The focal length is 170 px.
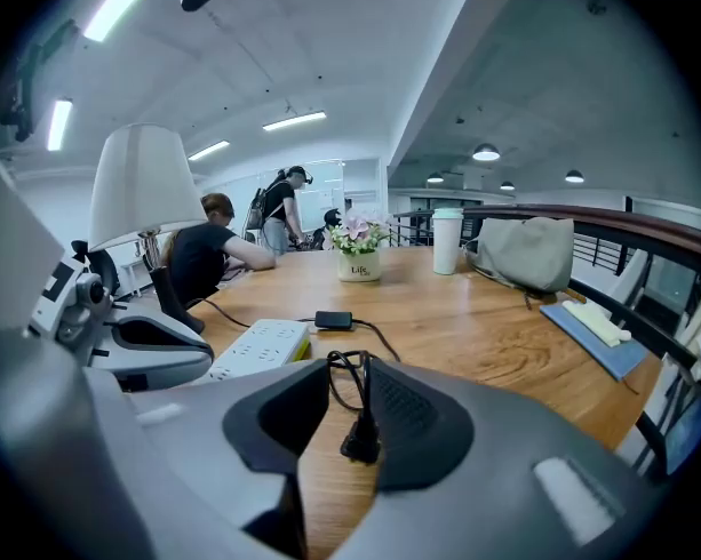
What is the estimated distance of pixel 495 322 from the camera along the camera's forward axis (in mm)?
244

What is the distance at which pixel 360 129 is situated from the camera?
3179 mm

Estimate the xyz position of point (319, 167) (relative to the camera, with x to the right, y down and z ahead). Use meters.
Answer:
(-0.728, -2.678, 3.618)

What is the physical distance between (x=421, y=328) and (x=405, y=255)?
51.3 cm

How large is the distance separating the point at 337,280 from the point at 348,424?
38.0 cm

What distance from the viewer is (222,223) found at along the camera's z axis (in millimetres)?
708

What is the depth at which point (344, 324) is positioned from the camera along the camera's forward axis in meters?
0.260

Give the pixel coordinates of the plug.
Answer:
[359, 438]

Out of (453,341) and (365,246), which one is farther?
(365,246)

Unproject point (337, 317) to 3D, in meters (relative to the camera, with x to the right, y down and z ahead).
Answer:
(-0.020, 0.059, 0.270)

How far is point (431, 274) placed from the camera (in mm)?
485

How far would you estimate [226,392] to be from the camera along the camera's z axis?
0.153 ft

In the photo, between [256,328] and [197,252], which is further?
[197,252]

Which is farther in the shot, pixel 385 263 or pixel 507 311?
pixel 385 263

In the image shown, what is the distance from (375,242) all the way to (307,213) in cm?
397.3

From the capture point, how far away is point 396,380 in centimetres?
7.9

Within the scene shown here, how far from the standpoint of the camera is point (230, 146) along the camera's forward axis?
10.342ft

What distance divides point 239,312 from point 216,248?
1.298 feet
